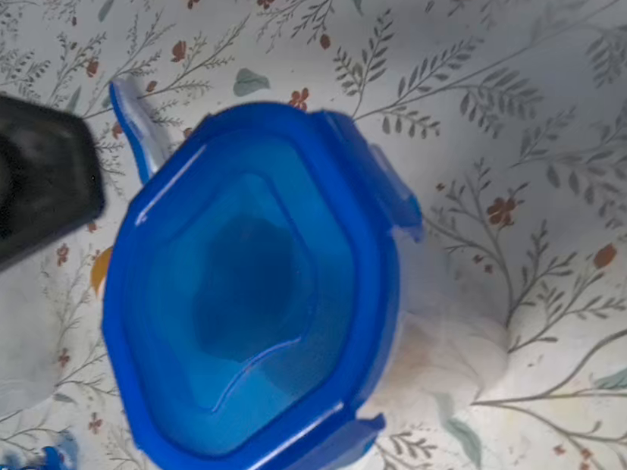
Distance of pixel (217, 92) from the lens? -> Depth: 36.9 centimetres.
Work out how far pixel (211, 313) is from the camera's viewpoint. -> That's 12.5 centimetres.
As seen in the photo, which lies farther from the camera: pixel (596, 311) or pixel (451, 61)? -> It's pixel (451, 61).
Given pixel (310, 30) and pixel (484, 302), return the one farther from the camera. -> pixel (310, 30)
